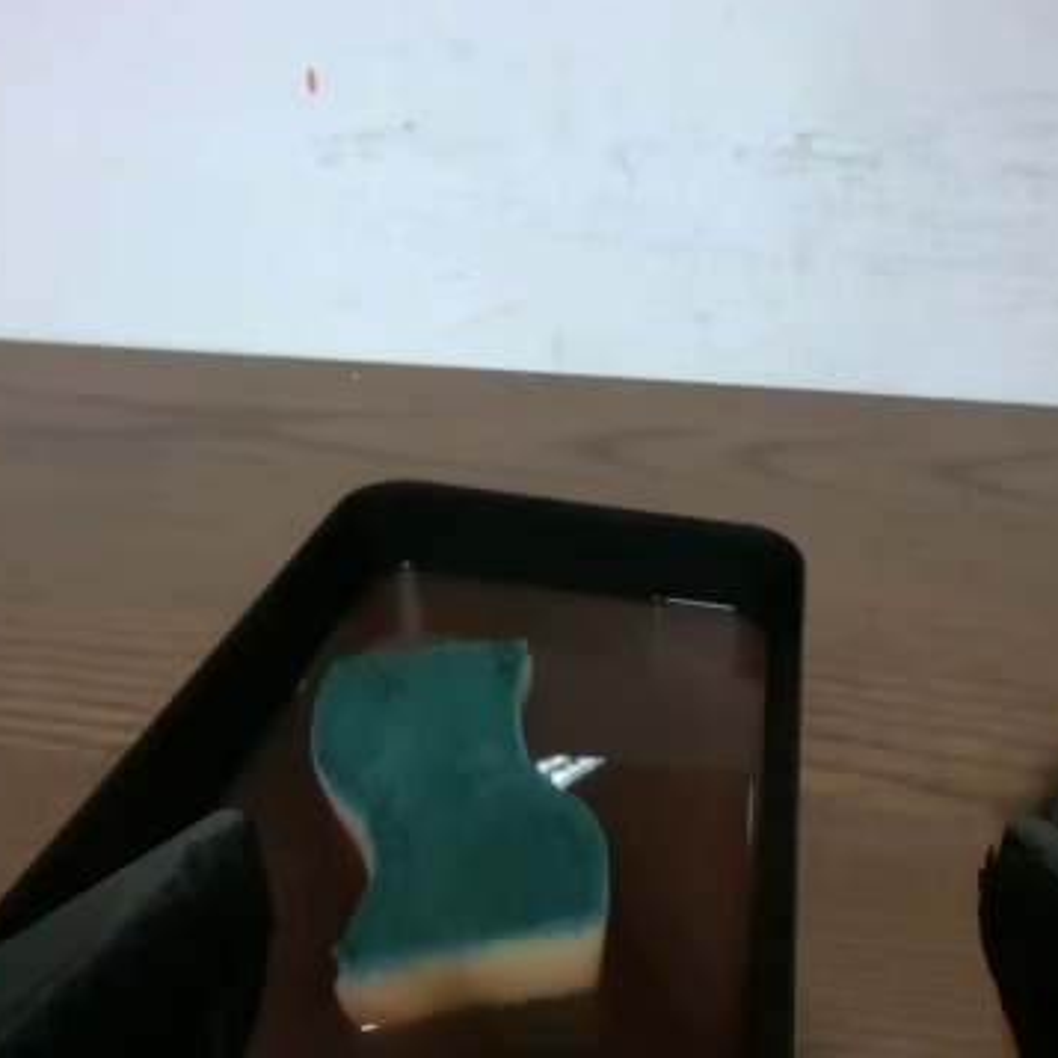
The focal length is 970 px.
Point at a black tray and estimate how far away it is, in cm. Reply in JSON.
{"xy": [454, 529], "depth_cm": 40.3}
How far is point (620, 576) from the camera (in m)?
0.400
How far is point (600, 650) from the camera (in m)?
0.376
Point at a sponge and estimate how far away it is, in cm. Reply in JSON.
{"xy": [481, 914], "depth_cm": 24.1}
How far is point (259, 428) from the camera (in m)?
0.533
